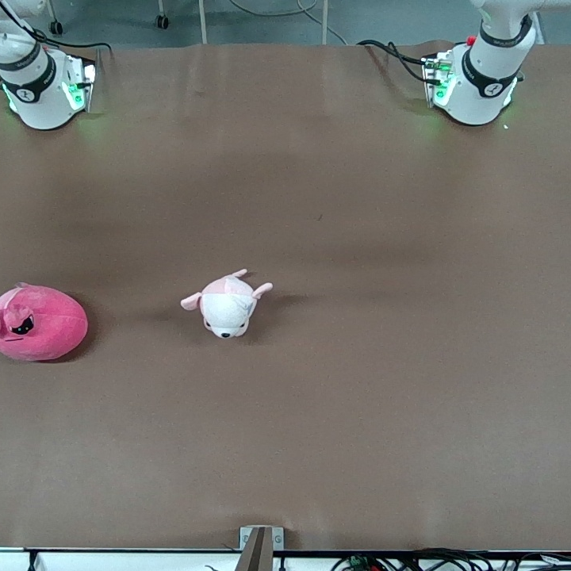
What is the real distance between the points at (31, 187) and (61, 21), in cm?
162.5
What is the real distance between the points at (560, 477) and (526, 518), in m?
0.103
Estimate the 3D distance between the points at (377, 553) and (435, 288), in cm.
54.1
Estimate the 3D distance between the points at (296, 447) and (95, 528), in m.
0.405
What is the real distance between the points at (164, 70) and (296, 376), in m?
0.859
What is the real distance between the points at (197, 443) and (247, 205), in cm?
53.7
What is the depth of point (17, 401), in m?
1.060
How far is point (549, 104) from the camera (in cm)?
130.0
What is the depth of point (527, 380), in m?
1.057
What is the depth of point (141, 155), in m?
1.258
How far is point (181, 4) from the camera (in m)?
2.517
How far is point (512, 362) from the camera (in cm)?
107.2
